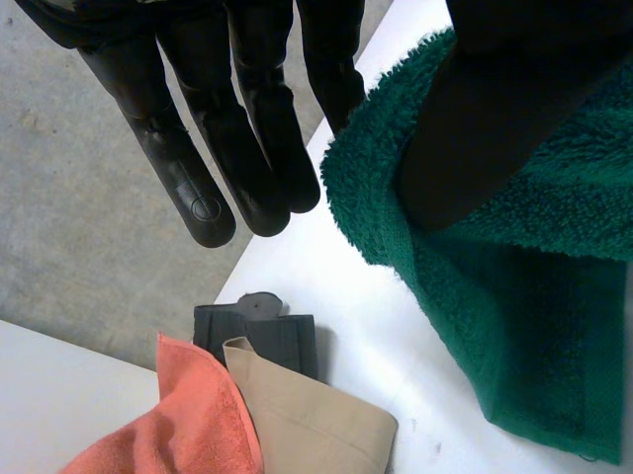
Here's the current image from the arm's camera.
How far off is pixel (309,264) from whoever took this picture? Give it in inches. 19.5
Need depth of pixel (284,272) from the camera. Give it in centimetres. 54.8
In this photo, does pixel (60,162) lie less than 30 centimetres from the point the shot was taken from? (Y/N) N
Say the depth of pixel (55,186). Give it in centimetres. 64.1
